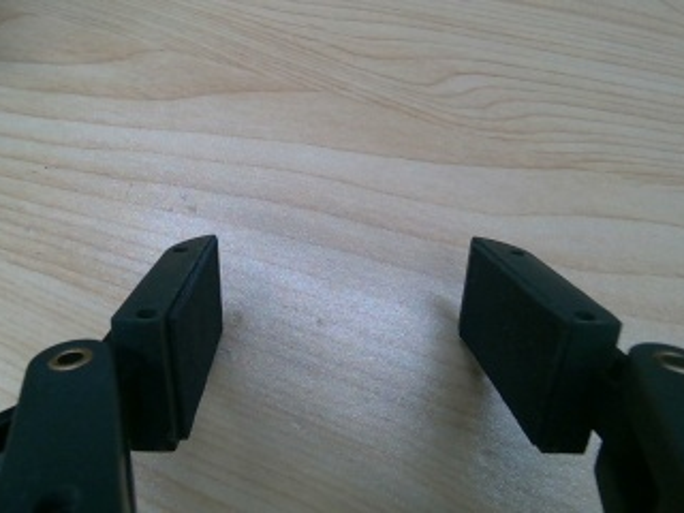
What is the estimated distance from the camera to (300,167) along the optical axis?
132mm

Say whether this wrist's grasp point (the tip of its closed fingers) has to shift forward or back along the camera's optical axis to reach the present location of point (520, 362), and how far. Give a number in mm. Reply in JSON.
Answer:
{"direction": "back", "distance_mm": 35}

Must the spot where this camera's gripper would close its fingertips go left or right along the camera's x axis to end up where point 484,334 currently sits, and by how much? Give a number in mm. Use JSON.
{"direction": "right", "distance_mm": 27}

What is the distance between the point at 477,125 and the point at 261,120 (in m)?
0.07

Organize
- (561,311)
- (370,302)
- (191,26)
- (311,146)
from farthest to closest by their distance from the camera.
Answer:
(191,26) → (311,146) → (370,302) → (561,311)

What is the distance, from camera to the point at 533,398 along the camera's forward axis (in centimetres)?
7.5

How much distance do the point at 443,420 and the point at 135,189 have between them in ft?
0.32

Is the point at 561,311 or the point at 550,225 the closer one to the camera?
the point at 561,311

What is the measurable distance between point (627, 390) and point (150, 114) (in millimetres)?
136

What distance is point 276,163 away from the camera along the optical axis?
132mm

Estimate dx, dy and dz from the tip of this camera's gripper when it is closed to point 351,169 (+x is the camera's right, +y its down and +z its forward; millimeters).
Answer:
(3, -31, 20)

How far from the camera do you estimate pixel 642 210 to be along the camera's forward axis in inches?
5.27

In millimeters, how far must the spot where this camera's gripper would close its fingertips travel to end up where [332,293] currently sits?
4

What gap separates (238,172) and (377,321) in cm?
5.8

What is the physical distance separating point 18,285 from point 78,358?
64 millimetres

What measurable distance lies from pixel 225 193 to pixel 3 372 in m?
0.07

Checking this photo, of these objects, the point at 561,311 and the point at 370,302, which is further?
the point at 370,302

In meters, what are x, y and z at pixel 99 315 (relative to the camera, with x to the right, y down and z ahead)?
(-0.058, 0.014, 0.107)

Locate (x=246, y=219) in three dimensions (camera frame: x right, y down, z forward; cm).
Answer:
(-2.6, -1.0, 12.3)

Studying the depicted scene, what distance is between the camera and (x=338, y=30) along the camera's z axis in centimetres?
16.2

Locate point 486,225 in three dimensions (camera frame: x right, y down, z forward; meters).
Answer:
(0.038, -0.008, 0.127)

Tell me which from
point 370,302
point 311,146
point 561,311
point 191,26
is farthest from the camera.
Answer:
point 191,26

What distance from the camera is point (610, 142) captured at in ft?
0.48

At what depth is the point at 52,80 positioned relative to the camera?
14.2 centimetres

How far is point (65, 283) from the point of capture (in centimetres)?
11.0

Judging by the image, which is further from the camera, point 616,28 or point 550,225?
point 616,28

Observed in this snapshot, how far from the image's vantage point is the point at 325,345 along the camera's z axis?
108 mm
